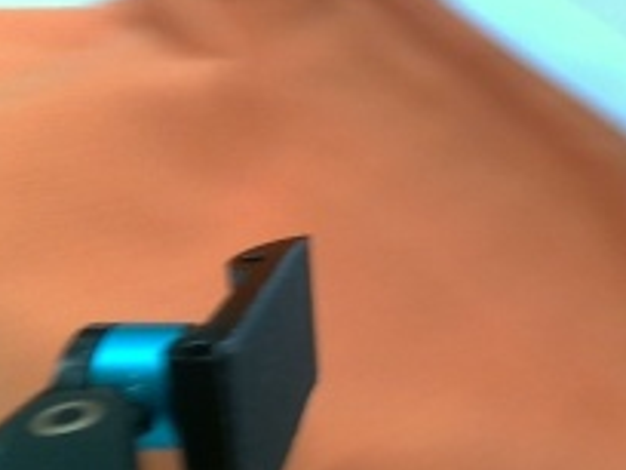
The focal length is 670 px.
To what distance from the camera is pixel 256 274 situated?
97mm

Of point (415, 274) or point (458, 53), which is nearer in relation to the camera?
point (415, 274)

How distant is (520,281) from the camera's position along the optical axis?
20.1cm

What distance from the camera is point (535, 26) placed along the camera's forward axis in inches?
11.49

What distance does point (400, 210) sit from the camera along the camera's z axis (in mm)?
217

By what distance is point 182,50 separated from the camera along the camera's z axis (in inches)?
9.98

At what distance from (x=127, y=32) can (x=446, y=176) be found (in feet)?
0.41

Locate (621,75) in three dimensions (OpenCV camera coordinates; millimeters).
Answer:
(133, -70, 274)

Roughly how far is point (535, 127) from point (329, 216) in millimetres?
92

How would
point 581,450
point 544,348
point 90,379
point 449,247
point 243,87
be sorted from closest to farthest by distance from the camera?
point 90,379, point 581,450, point 544,348, point 449,247, point 243,87

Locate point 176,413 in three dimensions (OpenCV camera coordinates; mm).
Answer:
(-15, 20, 77)

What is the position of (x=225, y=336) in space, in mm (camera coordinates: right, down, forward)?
(-9, 12, 78)

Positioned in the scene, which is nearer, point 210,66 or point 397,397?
point 397,397

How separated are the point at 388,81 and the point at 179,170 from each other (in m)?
0.09

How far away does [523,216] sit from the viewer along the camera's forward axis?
0.719ft

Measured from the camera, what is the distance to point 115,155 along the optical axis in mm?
218

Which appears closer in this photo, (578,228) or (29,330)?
(29,330)

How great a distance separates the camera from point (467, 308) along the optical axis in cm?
19.3

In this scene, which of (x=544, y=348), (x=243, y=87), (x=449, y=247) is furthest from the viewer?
(x=243, y=87)

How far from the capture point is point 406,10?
284 millimetres

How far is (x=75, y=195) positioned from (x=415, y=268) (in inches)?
3.95

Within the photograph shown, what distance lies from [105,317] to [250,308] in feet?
0.37

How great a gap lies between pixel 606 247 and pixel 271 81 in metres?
0.13
